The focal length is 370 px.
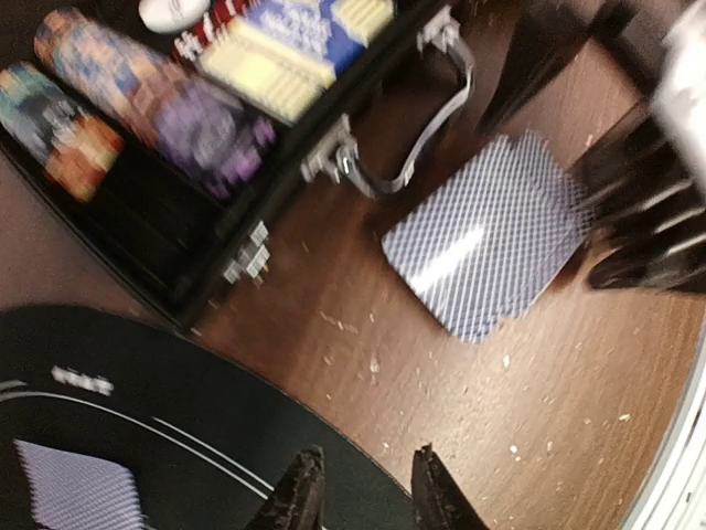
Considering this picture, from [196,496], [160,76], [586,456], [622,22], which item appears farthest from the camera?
[586,456]

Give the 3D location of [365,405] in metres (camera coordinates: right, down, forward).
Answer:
(0.001, 0.063, 0.171)

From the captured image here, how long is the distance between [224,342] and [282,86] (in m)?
0.124

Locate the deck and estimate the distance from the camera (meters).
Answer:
[485, 239], 0.165 meters

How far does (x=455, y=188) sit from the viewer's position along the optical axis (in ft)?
0.523

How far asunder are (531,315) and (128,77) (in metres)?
0.231

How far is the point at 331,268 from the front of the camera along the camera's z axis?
6.91 inches

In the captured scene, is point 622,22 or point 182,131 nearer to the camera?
point 622,22

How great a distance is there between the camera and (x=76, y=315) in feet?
0.518

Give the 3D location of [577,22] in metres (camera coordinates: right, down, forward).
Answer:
(0.078, -0.092, 0.099)

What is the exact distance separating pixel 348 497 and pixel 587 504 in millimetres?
155

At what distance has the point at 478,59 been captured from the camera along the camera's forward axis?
195 mm

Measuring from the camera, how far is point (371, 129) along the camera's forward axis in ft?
0.603

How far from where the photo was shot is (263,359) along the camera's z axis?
0.169 meters

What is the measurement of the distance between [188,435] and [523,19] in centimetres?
23.4

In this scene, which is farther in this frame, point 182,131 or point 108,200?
point 108,200

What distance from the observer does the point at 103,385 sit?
0.156 m

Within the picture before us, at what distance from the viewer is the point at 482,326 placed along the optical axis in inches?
6.38
